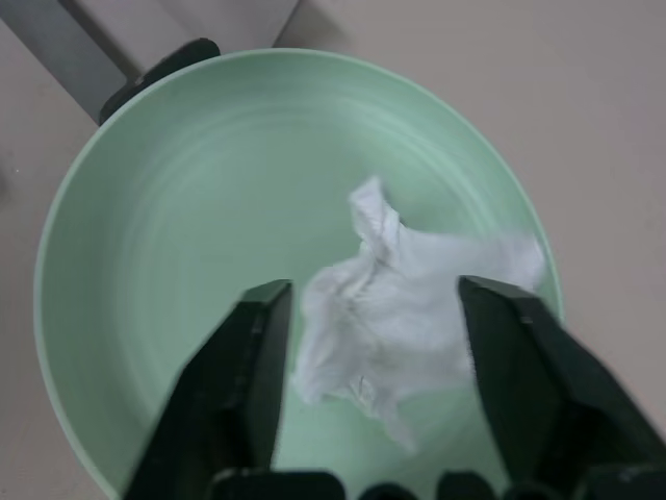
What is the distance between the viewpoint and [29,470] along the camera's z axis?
0.129 m

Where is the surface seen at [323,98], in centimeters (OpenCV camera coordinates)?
(-0.2, -7.3, 19.3)

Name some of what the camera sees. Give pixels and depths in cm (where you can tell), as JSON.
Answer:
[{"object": "crumpled white tissue", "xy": [405, 306]}, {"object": "mint green plate", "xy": [188, 207], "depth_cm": 16.6}]

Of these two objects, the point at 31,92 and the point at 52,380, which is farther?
the point at 31,92

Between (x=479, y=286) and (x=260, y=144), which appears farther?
(x=260, y=144)

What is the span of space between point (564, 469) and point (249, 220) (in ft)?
0.449

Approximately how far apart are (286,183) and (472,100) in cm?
14.3

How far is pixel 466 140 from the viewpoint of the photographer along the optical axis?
0.206m

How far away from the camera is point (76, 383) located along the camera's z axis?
0.126m

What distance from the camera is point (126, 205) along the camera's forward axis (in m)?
0.155

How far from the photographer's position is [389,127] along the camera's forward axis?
0.203m

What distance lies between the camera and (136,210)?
0.517 feet

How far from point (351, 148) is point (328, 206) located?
1.29 inches

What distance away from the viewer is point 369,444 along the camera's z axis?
15.6 cm

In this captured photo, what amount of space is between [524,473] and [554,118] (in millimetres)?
259

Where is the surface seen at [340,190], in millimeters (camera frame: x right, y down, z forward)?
(6, -30, 193)

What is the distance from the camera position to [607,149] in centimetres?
27.2

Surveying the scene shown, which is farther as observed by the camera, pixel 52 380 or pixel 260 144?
pixel 260 144
